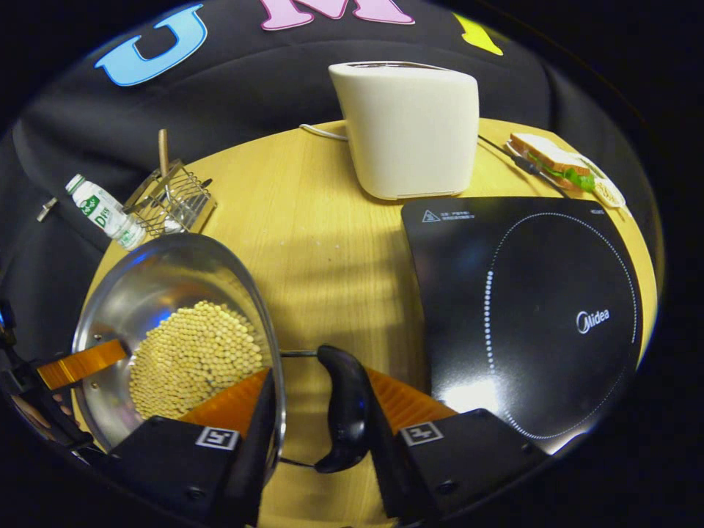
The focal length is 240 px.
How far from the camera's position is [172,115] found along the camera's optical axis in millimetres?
377

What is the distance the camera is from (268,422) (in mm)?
77

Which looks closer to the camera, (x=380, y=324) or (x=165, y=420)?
(x=165, y=420)

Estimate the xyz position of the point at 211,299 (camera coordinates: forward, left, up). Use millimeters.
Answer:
(190, 130, -38)

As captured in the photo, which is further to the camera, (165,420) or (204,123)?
(204,123)

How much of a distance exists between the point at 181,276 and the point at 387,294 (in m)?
0.19

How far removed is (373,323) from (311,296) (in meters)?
0.06

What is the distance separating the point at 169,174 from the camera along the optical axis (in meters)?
0.21

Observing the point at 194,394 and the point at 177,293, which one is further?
the point at 177,293

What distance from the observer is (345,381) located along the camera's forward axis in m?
0.11

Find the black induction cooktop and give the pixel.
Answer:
[545, 308]

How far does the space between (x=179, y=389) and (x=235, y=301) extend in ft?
0.38

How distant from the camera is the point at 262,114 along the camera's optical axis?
0.48m

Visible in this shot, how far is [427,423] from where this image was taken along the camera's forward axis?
0.07 metres

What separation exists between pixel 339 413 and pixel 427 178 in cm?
23.6

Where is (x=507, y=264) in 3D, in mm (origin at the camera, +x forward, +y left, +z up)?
(144, -113, 1)

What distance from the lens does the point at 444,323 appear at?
0.13 m

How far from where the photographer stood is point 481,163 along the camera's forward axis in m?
0.28
